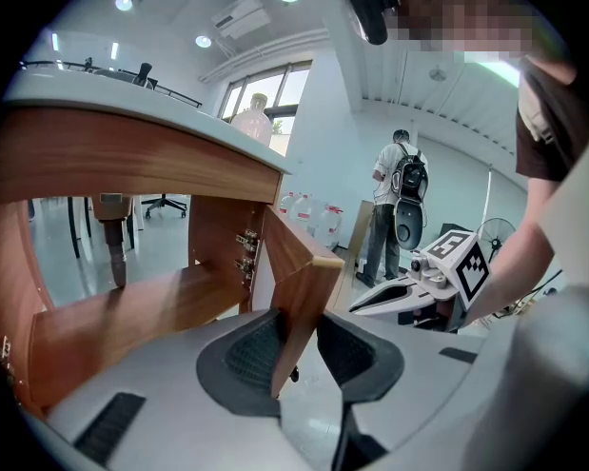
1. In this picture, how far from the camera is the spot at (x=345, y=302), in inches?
38.7 inches
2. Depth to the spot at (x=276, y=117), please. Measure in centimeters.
319.0 centimeters
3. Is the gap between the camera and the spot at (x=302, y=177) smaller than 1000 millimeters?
no
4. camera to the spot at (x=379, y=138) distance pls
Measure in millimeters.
2095 millimeters
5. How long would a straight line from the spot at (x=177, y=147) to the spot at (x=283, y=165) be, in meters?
0.198 meters
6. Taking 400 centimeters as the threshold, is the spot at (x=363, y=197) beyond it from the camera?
no
